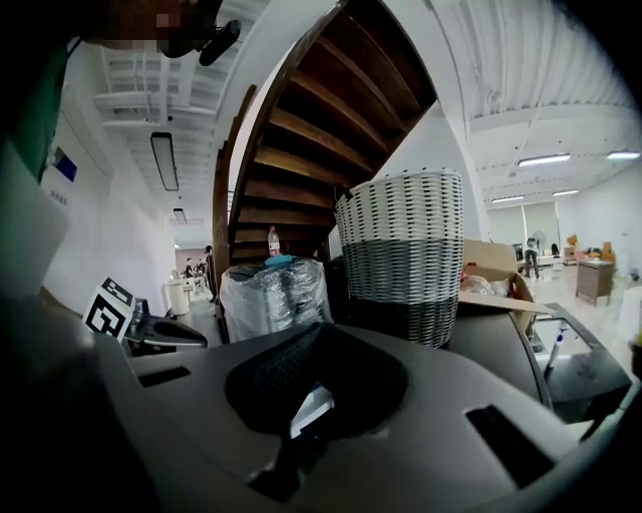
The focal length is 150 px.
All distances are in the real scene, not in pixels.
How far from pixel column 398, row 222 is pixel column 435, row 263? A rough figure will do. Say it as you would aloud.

Twelve centimetres.

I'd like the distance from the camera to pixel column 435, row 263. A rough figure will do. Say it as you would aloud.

Twenty-eight centimetres.

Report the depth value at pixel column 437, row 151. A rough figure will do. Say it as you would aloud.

One hundred five centimetres.

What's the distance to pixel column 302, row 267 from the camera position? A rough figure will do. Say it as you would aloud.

Eighty-three centimetres.

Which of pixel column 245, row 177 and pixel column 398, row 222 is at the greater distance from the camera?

Pixel column 245, row 177.

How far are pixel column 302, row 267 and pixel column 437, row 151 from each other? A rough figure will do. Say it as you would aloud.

One hundred fifty-nine centimetres.

